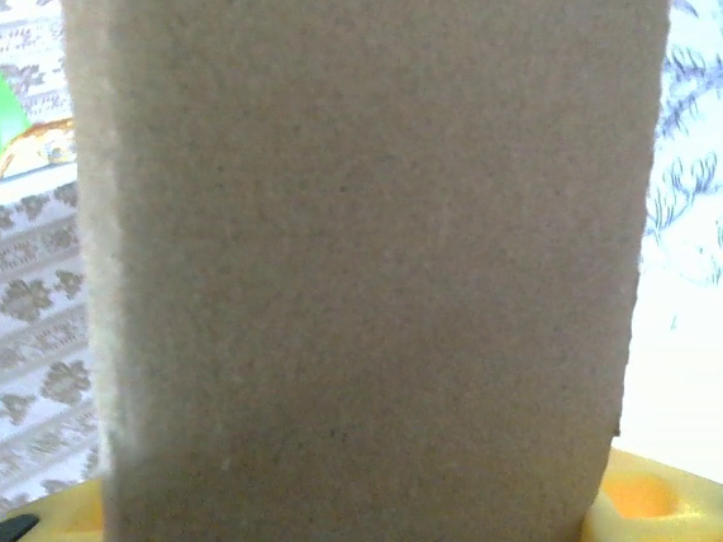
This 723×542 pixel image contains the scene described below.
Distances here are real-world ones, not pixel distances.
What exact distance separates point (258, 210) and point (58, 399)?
2.839 feet

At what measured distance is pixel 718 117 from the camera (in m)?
0.126

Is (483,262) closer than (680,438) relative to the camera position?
Yes

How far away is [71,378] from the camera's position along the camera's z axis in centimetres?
77.0

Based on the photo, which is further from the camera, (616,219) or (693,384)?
(693,384)

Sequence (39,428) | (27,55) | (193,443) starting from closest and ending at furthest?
1. (193,443)
2. (27,55)
3. (39,428)

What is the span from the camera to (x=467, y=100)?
0.052 m

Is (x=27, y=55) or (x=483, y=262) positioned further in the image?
(x=27, y=55)

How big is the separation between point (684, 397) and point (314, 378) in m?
0.173

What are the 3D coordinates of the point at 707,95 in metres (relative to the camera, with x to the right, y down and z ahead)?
(0.091, -0.046, 0.126)

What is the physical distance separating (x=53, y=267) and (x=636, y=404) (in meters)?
0.845

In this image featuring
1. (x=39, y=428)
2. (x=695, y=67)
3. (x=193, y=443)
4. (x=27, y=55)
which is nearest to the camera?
(x=193, y=443)

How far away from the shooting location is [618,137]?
57 mm

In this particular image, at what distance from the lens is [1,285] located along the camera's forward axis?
0.761m

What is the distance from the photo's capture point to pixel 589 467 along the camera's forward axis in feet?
0.204

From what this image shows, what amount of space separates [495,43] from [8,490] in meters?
0.912

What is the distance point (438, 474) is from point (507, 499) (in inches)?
0.39

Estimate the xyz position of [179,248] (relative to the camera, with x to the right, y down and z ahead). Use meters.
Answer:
(-0.017, -0.002, 0.047)

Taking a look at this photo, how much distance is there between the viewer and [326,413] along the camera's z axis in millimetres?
54

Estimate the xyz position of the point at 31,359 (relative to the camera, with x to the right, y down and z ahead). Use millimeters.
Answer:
(-501, 133, 757)

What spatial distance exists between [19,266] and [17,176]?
13.8 cm

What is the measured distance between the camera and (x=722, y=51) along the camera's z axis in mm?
119

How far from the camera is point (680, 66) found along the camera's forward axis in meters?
0.128
